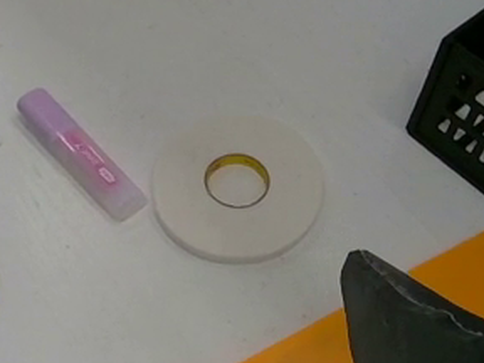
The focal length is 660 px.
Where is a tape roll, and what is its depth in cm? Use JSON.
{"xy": [257, 229], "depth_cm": 40.6}
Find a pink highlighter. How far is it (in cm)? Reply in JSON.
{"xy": [52, 125], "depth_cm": 43.9}
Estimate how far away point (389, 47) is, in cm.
49.3
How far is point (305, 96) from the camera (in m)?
0.470
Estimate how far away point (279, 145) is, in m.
0.438
